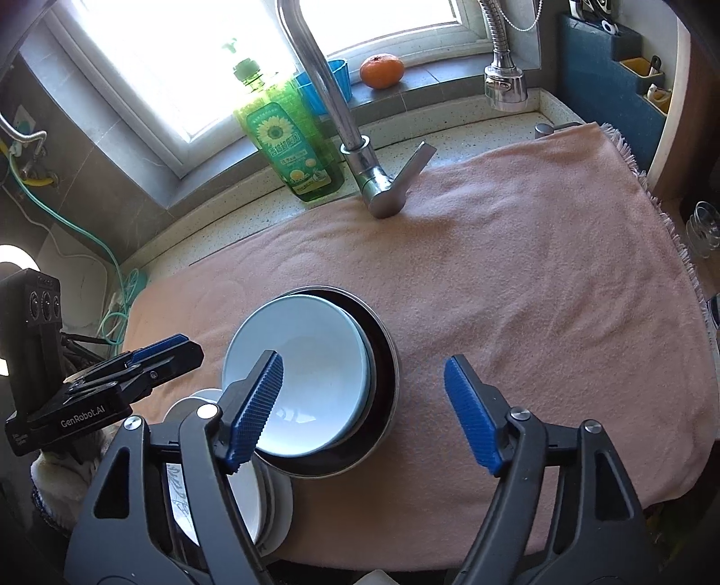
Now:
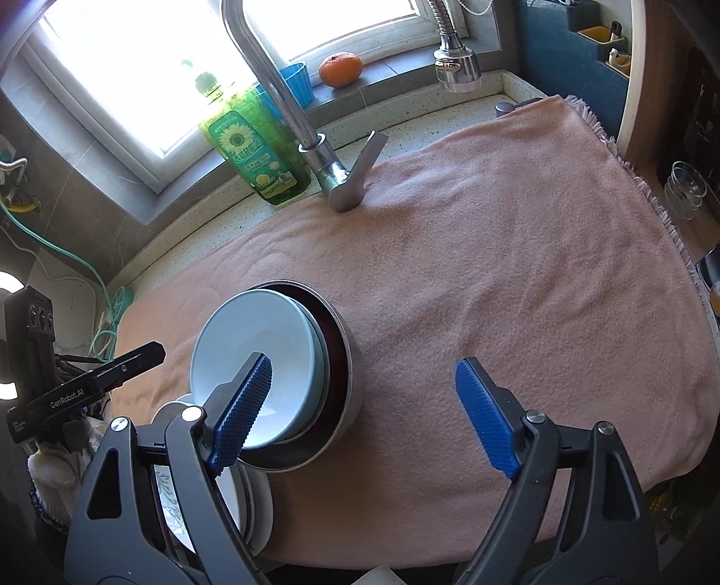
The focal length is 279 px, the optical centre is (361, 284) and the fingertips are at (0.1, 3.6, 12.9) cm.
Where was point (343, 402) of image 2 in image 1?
[388, 413]
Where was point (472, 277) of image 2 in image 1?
[507, 298]
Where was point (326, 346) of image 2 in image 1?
[373, 356]
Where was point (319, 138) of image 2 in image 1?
[363, 141]
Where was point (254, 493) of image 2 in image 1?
[276, 497]
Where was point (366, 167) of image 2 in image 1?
[410, 176]
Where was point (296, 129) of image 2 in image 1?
[342, 129]
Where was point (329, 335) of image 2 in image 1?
[376, 346]
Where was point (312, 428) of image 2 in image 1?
[352, 437]
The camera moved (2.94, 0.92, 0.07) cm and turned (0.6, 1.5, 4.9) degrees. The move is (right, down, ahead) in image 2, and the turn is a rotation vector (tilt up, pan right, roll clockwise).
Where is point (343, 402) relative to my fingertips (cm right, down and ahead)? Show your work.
In image 1: (388, 413)
Lens distortion: small
With the camera's turn undone = (388, 413) rotated by (-0.6, -1.5, -4.9) degrees = (392, 414)
Parallax in x = 392 - 343 = 49 px
Pixels from centre = 392 - 361 = 31 px
Depth = (focal length * move right - pixels from centre * move ahead) / parallax = (279 * 2.94 - 31 * 0.07) / 49 = (820.26 - 2.17) / 49 = 818.09 / 49 = 16.7 cm
Right of the camera ≈ -1.1 cm
Down from the camera ≈ 7.5 cm
Offset = (right, down, depth) - fingertips = (-1.1, 7.5, 16.7) - (0.1, 3.6, 12.9) = (-1.2, 3.9, 3.8) cm
Is that point where the fingertips would close? no
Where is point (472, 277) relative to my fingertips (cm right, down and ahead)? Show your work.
In image 1: (507, 298)
Lens distortion: too large to triangulate
Depth ≈ 22.7 cm
Right of the camera ≈ 9.6 cm
Down from the camera ≈ -0.6 cm
Offset = (right, down, depth) - fingertips = (9.6, -0.6, 22.7) - (0.1, 3.6, 12.9) = (9.5, -4.2, 9.8) cm
Is that point where the fingertips would close? no
